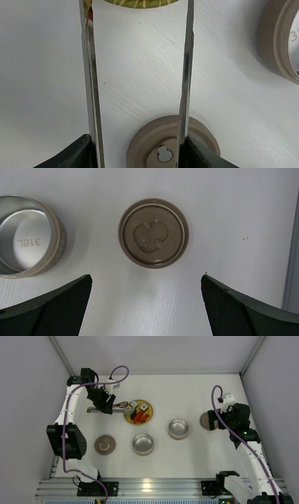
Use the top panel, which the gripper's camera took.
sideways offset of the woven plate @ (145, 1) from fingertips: right by 0.3 in
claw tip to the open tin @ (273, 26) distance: 7.9 in
